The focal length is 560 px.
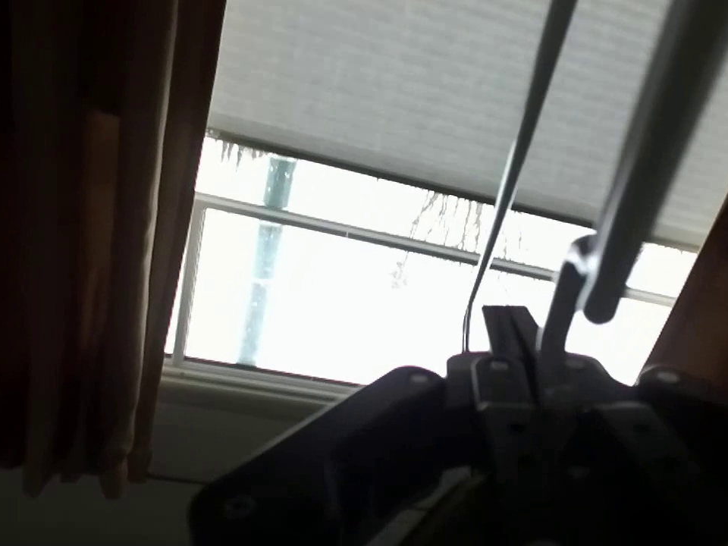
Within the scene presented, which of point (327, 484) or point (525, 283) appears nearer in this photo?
point (327, 484)

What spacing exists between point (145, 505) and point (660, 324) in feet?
3.829

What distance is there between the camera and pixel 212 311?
3.705 ft

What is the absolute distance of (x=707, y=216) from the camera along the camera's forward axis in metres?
1.029

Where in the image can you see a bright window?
[336,303]

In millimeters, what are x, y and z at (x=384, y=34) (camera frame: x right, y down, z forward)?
(32, -372, 870)

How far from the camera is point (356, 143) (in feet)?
3.076

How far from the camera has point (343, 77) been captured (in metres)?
0.893

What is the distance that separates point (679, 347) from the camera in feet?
3.533

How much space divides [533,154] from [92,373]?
84.9 centimetres

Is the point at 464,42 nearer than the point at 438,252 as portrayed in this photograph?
Yes

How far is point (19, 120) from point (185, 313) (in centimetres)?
45.0

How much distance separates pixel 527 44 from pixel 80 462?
104.6 cm

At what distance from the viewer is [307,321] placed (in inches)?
45.43

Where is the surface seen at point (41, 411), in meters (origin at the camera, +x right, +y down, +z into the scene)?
(-0.526, 0.227, 0.949)

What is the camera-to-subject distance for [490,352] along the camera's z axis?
129mm

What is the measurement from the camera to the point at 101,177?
86.9 cm

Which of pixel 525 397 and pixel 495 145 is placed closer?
pixel 525 397
